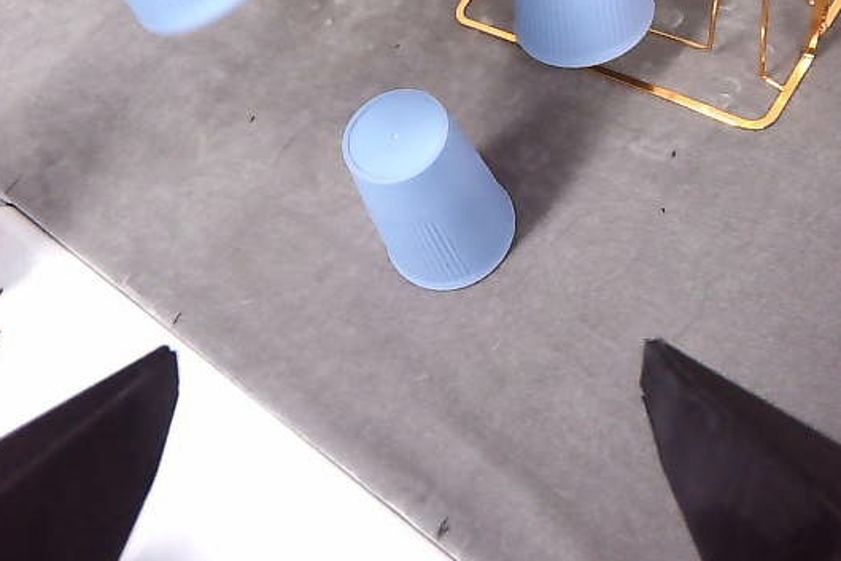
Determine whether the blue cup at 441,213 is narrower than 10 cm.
Yes
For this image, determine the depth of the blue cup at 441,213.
36.8 cm
